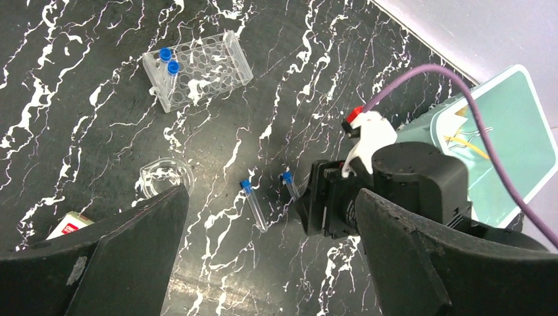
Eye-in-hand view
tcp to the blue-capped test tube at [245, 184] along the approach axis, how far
16.5 centimeters

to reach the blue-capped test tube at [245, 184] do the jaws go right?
No

